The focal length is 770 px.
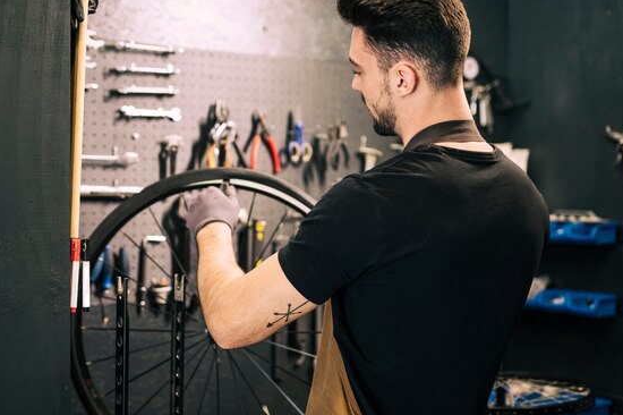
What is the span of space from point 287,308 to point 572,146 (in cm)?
312

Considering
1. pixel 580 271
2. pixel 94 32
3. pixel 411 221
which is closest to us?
pixel 411 221

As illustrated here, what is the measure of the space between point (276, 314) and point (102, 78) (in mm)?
2159

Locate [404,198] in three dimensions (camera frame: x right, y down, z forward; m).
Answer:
(0.17, -0.02, 1.43)

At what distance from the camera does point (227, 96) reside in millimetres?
3675

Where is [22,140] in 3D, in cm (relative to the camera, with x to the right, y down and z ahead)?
(-54, -13, 142)

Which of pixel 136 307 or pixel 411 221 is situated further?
pixel 136 307

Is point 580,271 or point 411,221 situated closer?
point 411,221

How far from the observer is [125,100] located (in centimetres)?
343

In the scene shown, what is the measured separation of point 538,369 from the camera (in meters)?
4.36

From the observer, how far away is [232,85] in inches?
145

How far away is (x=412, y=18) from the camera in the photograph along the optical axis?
61.2 inches

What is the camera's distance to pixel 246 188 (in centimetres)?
263

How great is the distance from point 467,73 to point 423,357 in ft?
10.4

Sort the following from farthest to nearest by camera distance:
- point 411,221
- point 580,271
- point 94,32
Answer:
point 580,271 → point 94,32 → point 411,221

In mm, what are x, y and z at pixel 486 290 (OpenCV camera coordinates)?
(341, 162, 1501)

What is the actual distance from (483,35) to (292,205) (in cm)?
229

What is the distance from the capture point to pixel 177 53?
357 cm

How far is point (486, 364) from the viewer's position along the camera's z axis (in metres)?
1.56

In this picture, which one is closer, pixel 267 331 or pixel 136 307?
pixel 267 331

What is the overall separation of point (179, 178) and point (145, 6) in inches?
51.1

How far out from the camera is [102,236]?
101 inches

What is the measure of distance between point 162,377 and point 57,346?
216 cm
